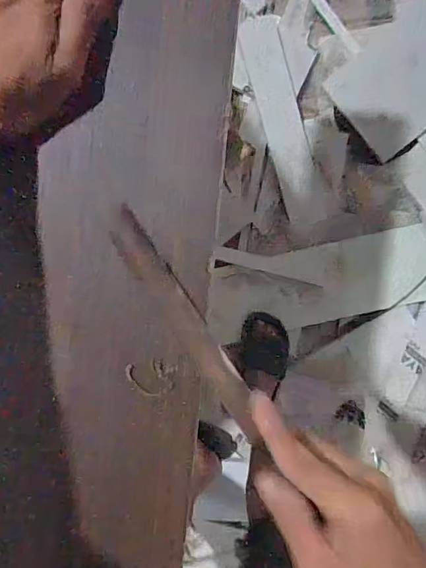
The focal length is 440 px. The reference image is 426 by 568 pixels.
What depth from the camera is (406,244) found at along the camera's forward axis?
98.6 centimetres

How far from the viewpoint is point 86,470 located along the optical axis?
28.4cm

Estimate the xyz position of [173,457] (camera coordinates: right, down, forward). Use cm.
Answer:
(-2.6, 11.3, 28.4)

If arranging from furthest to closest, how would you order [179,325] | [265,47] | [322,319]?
[322,319] > [265,47] > [179,325]

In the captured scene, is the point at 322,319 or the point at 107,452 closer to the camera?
the point at 107,452

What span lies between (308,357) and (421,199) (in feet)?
1.493

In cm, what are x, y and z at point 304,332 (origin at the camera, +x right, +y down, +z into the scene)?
(22.8, 12.0, 108.5)

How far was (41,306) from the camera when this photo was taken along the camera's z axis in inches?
10.69

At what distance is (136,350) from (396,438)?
933mm

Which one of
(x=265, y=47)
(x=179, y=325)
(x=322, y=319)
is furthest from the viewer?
(x=322, y=319)

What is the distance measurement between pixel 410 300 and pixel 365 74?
523mm

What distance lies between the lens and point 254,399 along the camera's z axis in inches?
10.71

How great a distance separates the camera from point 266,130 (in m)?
0.985

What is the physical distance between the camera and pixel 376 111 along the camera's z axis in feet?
3.250

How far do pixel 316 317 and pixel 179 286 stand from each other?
0.859m

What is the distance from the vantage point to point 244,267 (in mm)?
1054

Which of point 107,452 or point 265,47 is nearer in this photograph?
point 107,452

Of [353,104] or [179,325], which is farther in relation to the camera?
[353,104]

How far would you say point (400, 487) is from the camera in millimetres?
1031

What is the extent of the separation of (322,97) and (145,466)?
3.079 feet

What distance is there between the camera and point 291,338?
108.4 centimetres

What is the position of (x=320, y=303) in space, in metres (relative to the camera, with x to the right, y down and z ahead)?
(0.264, 0.048, 1.068)

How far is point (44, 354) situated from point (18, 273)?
5.4 centimetres
